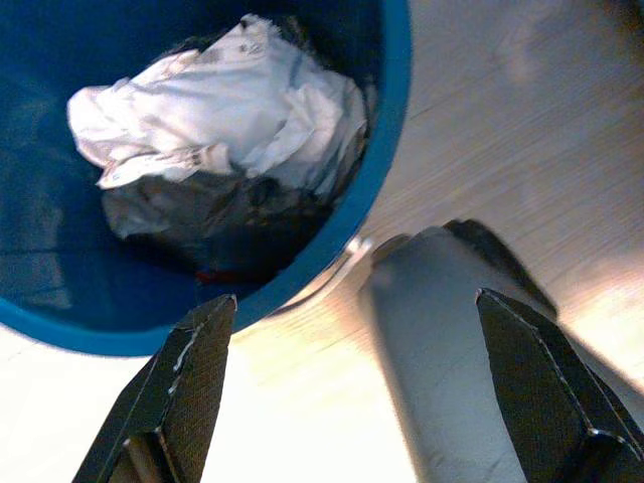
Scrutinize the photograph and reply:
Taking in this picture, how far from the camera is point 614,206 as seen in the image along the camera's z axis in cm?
45.0

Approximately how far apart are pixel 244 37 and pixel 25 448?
589 millimetres

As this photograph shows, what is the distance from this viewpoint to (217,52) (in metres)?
0.302

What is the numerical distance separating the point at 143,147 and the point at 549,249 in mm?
434

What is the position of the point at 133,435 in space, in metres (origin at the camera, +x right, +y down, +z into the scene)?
(-0.030, 0.031, 0.064)

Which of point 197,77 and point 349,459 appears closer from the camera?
point 197,77

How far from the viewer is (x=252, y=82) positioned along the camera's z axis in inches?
11.84

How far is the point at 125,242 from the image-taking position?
0.330m

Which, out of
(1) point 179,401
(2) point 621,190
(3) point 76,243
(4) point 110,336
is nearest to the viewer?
(1) point 179,401

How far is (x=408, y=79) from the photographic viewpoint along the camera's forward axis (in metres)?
0.181

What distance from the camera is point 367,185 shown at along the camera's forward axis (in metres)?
0.178

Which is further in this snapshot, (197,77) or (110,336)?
(197,77)

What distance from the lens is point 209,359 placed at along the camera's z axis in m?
0.092

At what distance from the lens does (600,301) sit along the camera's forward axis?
449 millimetres

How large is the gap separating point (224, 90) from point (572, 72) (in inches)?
15.94

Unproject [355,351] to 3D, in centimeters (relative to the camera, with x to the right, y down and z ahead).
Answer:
(4.0, 13.1, 48.2)

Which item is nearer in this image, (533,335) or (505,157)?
(533,335)

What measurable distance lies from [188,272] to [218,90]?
5.84 inches

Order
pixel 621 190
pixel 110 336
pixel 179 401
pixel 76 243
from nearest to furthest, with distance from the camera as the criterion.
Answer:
pixel 179 401, pixel 110 336, pixel 76 243, pixel 621 190

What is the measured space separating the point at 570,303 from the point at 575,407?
453 mm

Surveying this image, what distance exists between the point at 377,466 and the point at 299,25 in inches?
18.64

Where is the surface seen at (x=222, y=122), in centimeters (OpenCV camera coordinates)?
(-7.3, -8.7, 29.7)

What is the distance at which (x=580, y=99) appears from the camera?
46.1 cm
